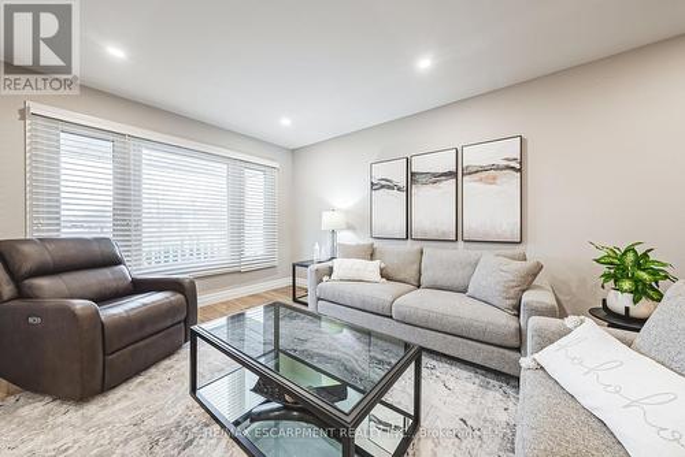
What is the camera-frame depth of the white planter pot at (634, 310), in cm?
164.3
